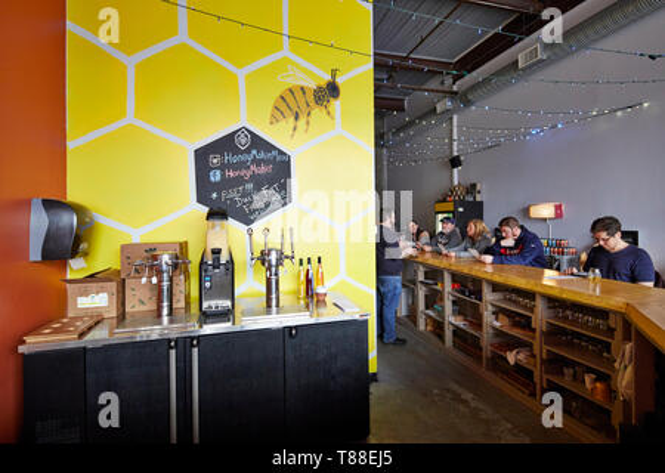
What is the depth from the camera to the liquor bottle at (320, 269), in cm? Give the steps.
Edge pixels: (320, 255), (320, 286)
Actual size parallel to the image plane ≈ 23.7 cm
Size in the image = 286 − 255 = 31 px
Focal length ≈ 360 px
Depth = focal length × actual size ÷ size in the image = 360 × 23.7 ÷ 31 = 275.2 cm
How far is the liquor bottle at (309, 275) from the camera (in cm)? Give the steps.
Edge pixels: (309, 257), (309, 297)
Actual size parallel to the image plane ≈ 30.9 cm
Size in the image = 297 − 257 = 40 px
Depth = focal length × actual size ÷ size in the image = 360 × 30.9 ÷ 40 = 278.1 cm
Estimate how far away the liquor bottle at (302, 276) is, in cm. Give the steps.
Edge pixels: (302, 258), (301, 299)
Actual size parallel to the image plane ≈ 32.1 cm
Size in the image = √((302 − 301)² + (299 − 258)²) = 41 px
Depth = focal length × actual size ÷ size in the image = 360 × 32.1 ÷ 41 = 281.9 cm
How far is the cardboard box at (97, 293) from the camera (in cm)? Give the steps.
Edge pixels: (65, 293), (123, 293)
Actual size parallel to the image plane ≈ 34.5 cm
Size in the image = 123 − 65 = 58 px
Depth = focal length × actual size ÷ size in the image = 360 × 34.5 ÷ 58 = 214.1 cm
